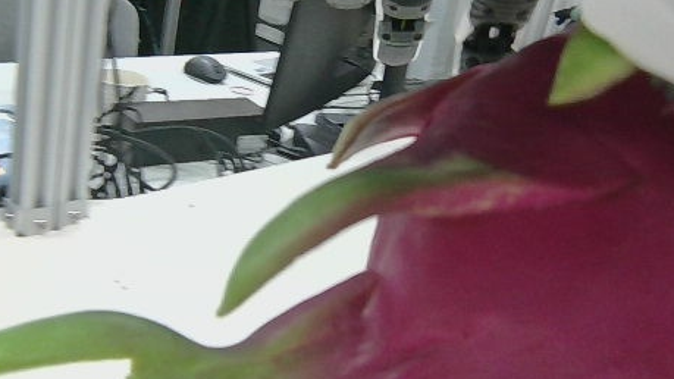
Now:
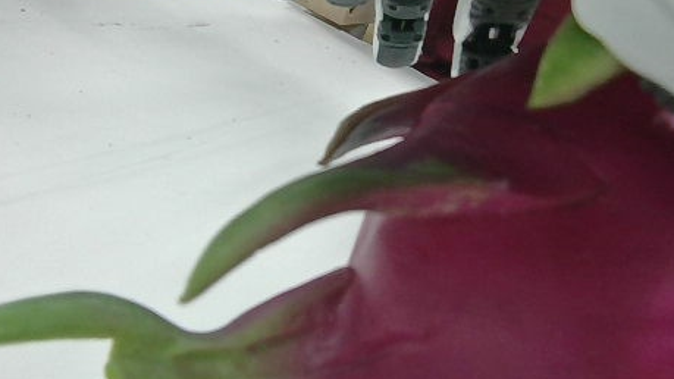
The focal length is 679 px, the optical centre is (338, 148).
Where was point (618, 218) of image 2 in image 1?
moved
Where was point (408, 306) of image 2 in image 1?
moved
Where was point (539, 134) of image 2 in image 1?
moved
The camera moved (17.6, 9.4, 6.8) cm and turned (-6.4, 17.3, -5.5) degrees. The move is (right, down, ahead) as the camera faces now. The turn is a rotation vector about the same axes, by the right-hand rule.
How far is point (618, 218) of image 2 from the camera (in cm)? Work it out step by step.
In image 1: it moved, so can't triangulate
Depth ≈ 10.4 cm
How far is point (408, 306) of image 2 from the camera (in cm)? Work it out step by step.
In image 1: it moved, so can't triangulate
Depth ≈ 11.6 cm
